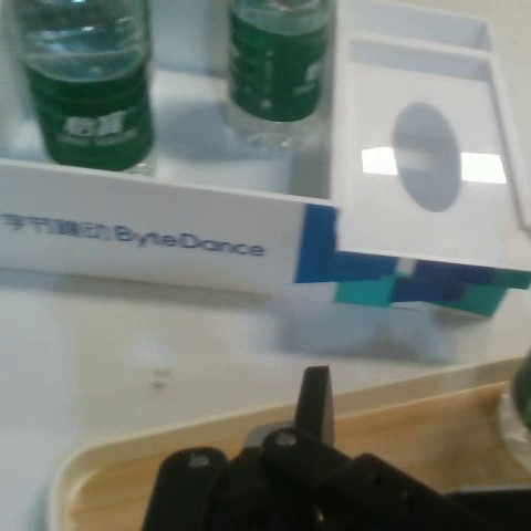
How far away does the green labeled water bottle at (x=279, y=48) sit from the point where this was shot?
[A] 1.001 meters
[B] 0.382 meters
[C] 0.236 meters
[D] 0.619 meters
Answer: [B] 0.382 meters
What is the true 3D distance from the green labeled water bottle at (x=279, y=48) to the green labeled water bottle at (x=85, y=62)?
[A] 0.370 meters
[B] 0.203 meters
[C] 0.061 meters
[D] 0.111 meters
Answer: [D] 0.111 meters
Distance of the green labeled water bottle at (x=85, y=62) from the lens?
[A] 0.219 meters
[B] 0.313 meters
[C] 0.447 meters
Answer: [B] 0.313 meters
